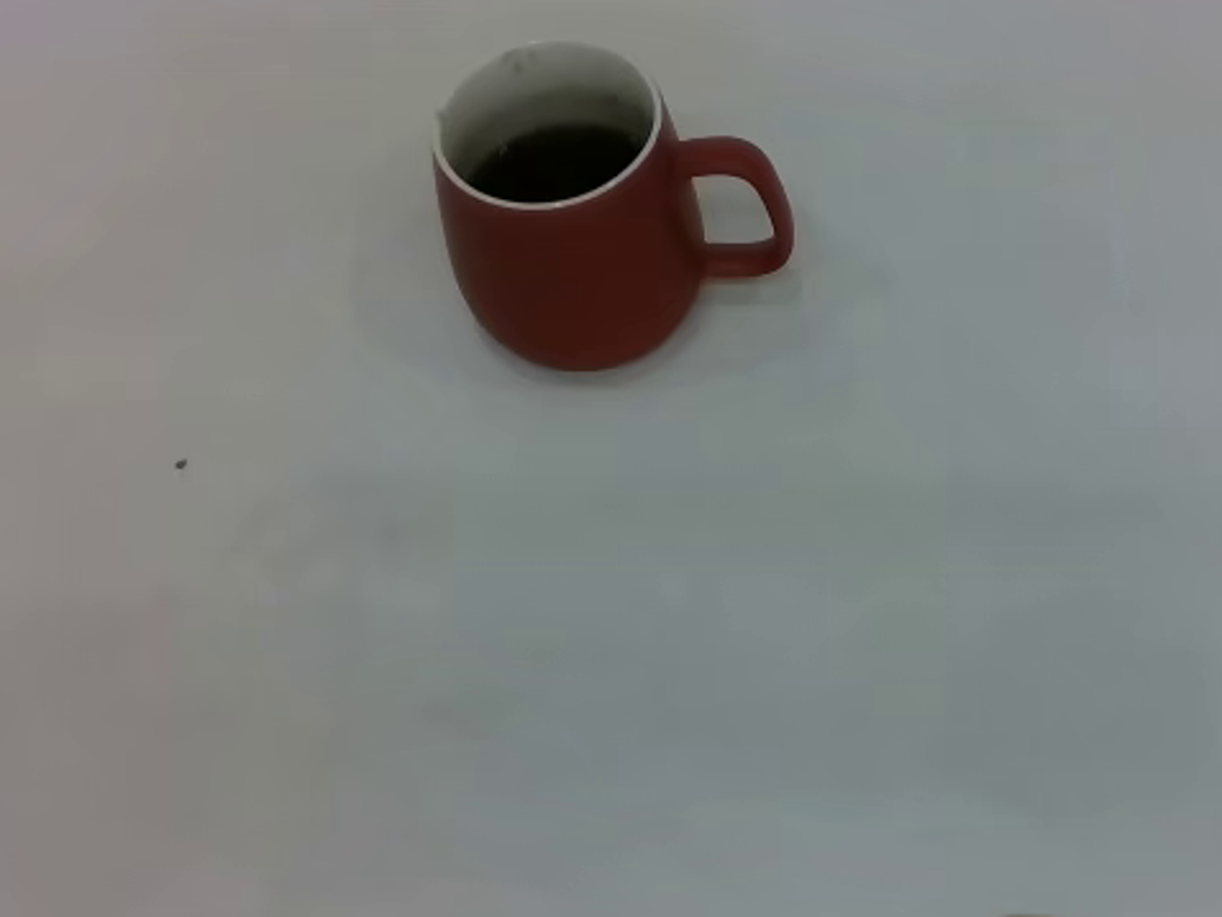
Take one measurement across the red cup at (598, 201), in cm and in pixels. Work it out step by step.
Physical size ≈ 11.5 cm
Endpoints: (504, 54), (676, 324)
Apparent size = √((676 - 504)² + (324 - 54)²) = 320 px
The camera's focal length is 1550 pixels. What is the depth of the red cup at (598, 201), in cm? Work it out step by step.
Distance from the camera = focal length × physical size / apparent size = 1550 × 11.5 / 320 = 55.7 cm
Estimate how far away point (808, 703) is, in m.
0.528
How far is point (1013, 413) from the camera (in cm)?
58.4
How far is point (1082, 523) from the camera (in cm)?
56.0
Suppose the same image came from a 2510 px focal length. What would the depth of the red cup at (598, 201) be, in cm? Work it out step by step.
Distance from the camera = focal length × physical size / apparent size = 2510 × 11.5 / 320 = 90.2 cm
